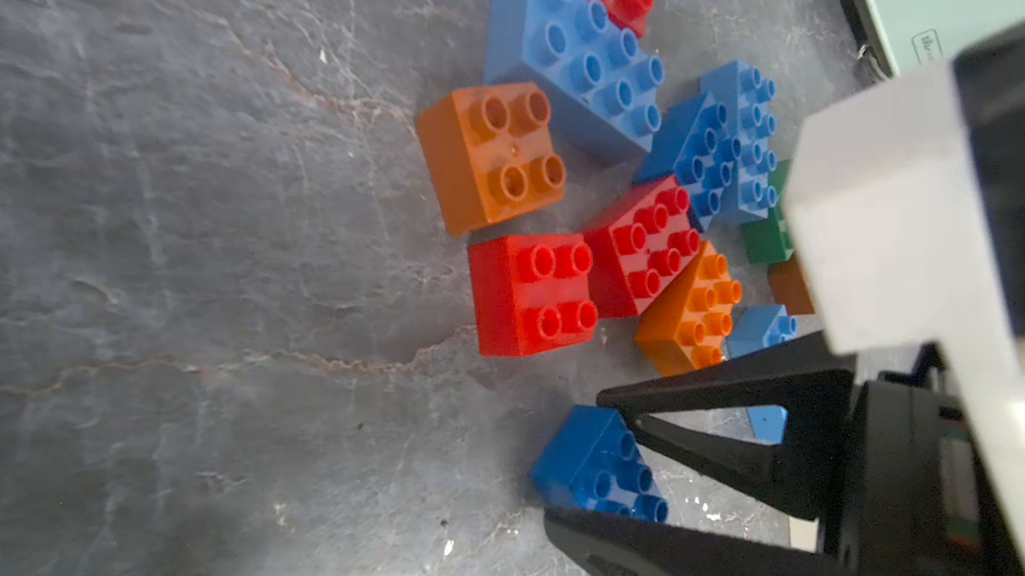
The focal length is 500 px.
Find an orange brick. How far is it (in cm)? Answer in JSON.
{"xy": [484, 132], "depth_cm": 12.5}
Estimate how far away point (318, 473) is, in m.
0.119
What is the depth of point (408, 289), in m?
0.135
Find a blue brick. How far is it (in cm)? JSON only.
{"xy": [557, 46], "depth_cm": 14.5}
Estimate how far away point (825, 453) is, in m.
0.145
